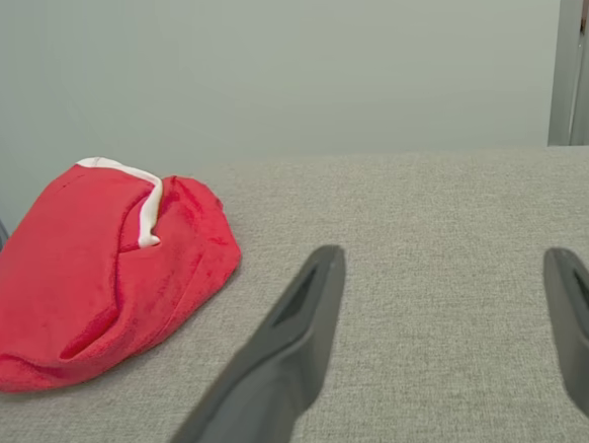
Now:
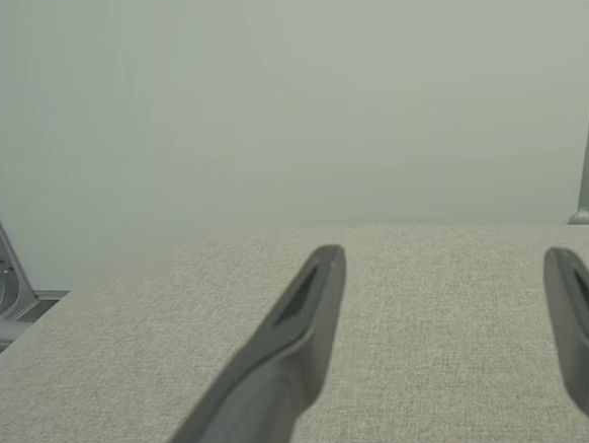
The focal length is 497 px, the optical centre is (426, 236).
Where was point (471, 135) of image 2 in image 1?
[440, 73]
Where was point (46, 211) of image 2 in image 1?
[22, 168]
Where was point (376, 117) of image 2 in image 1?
[346, 57]
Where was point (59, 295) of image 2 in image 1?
hidden
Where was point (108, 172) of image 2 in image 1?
[82, 125]
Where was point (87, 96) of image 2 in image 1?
[55, 47]
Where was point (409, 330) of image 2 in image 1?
[375, 230]
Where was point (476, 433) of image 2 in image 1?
[434, 303]
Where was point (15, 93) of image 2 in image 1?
out of view
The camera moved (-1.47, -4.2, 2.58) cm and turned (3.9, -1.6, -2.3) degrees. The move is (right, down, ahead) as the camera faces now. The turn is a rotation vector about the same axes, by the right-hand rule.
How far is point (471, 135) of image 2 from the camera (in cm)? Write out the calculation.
In image 1: (440, 73)
Lens distortion: small
Without the rotation = (440, 73) rotated by (-3.9, 1.6, 2.3) degrees = (459, 110)
Shift in y = 110 - 135 = -25 px
Pixels from centre = 110 - 236 = -126 px
Depth = (focal length × move down - pixels from centre × move ahead) / shift = (497 × (-4.2) - (-126) × 2.58) / (-25) = (-2087.4 - (-325.08)) / (-25) = -1762.32 / (-25) = 70.5 cm
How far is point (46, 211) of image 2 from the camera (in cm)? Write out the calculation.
In image 1: (22, 168)
Lens distortion: too large to triangulate
Estimated depth ≈ 81.1 cm
